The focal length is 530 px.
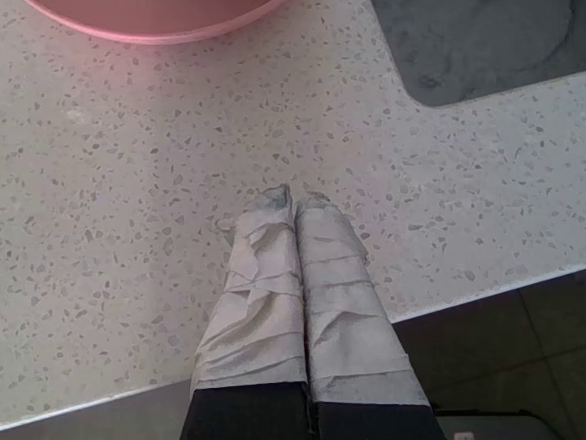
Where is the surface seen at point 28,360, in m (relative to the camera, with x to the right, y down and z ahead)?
(-0.124, 0.067, 0.236)

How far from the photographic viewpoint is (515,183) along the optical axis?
10.92 inches

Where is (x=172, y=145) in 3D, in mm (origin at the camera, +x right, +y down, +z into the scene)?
(-62, -39, 270)

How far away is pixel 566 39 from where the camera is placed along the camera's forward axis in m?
0.30

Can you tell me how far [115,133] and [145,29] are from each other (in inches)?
2.23

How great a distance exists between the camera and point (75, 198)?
0.847 feet

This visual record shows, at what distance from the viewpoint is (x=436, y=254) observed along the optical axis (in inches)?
10.41

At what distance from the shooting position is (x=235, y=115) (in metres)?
0.28

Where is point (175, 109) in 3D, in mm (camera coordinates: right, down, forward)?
(-62, -59, 277)

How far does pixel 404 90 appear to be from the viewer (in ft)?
0.94

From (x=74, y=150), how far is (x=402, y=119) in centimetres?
17.3

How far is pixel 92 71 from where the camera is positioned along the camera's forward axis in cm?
28.0

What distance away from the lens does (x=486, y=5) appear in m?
0.31

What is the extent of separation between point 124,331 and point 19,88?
0.15 m

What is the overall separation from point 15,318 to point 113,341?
0.162 ft

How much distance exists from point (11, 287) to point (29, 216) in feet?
0.12

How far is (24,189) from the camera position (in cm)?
25.8

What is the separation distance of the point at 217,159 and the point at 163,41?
0.208 ft
